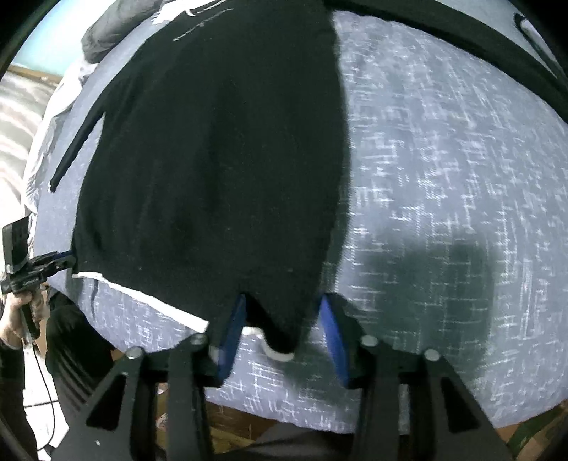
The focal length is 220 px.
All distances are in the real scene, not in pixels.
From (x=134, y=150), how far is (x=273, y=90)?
0.182m

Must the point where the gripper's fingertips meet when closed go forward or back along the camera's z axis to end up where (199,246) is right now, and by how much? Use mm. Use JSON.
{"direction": "forward", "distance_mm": 23}

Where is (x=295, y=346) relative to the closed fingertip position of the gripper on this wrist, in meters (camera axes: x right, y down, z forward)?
(0.006, 0.026, -0.008)

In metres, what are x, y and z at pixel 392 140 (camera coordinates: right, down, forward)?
(0.072, -0.068, 0.120)

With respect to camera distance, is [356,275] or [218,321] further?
[356,275]

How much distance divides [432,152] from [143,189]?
0.823 ft

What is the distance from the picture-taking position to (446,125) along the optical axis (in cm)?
10.3

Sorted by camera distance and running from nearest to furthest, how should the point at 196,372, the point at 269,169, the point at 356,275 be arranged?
1. the point at 196,372
2. the point at 356,275
3. the point at 269,169

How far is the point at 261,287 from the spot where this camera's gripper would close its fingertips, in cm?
1.7

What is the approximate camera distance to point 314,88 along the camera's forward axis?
140 mm

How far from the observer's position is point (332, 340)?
9.0cm

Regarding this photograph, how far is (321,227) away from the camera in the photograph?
126 millimetres

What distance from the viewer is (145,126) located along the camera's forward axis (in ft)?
0.664

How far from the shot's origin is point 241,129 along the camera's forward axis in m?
0.152

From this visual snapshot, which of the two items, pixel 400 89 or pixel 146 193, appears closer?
pixel 400 89

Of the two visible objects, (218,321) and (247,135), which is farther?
(247,135)

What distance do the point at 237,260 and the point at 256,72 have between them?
170mm

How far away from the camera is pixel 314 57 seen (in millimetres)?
142

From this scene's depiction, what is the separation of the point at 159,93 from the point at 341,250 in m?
0.295

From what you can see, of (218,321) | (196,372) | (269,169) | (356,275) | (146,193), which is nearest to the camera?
(196,372)

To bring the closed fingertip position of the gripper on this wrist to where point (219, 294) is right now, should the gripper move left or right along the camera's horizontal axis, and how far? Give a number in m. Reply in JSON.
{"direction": "left", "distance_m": 0.044}

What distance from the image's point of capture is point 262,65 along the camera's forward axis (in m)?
0.154

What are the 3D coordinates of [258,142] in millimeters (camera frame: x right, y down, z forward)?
(-18, -74, 147)

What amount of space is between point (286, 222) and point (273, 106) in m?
0.096

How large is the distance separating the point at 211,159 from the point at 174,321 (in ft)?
0.446

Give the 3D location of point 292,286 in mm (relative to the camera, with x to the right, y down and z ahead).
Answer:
(6, 25, 126)

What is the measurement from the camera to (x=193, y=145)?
165 mm
